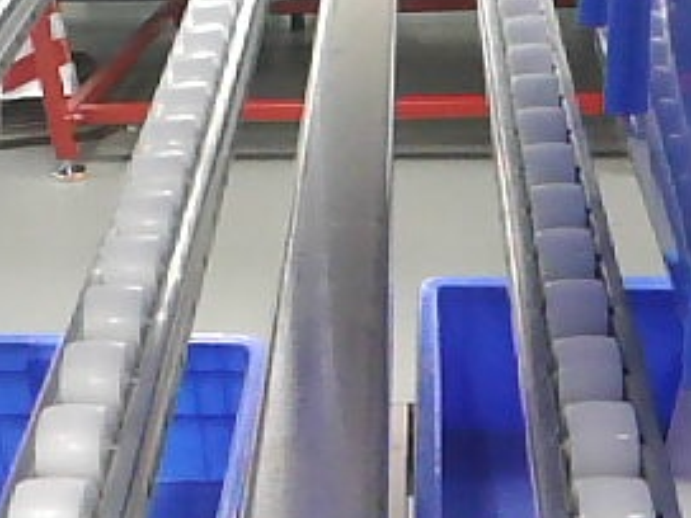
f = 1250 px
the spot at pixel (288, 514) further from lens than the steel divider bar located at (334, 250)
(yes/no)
no
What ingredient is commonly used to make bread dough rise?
Yeast
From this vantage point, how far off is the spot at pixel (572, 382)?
approximately 42.9 cm
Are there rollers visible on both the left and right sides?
Yes, on both sides
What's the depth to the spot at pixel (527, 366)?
approximately 46.1 cm
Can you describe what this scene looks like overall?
Two sloping metal tracks fitted with pale rollers run through the view, with a smooth metal bar between them. Blue plastic bins sit below, and a red frame stands on a light grey floor in the background. It looks like part of a flow rack in a workshop or warehouse.
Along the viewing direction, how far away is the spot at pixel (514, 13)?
approximately 64.7 cm
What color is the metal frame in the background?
Red
